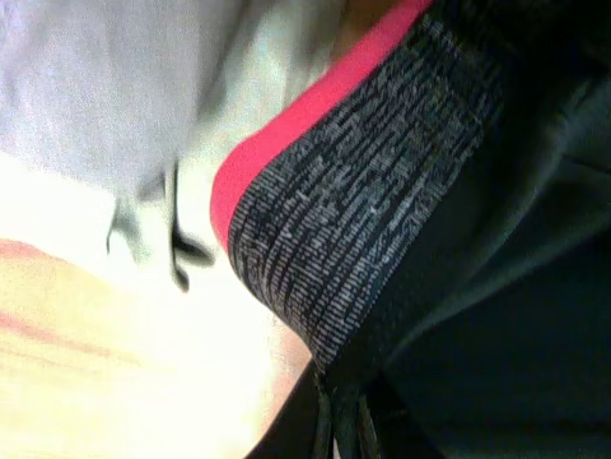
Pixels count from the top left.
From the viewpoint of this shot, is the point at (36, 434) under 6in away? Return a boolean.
false
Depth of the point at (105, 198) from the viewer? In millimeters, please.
Approximately 151mm.
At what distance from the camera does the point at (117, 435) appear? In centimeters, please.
Approximately 28.2cm.
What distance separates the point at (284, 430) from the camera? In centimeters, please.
Maybe 6.1cm.
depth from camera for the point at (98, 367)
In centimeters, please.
I'd say 25.5cm.
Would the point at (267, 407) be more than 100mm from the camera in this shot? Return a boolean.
true
